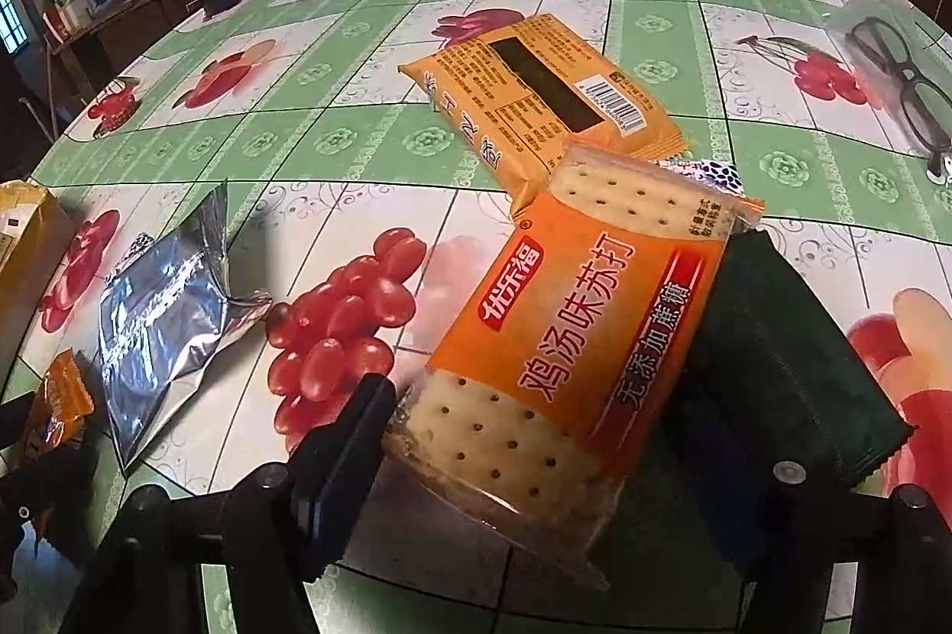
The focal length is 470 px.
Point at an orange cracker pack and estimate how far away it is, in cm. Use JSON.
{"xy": [529, 416], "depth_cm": 9.9}
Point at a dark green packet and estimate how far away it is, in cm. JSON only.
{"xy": [775, 385], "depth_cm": 10.9}
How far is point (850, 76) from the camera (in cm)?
21.6
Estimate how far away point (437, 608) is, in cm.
9.2
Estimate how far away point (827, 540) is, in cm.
5.2
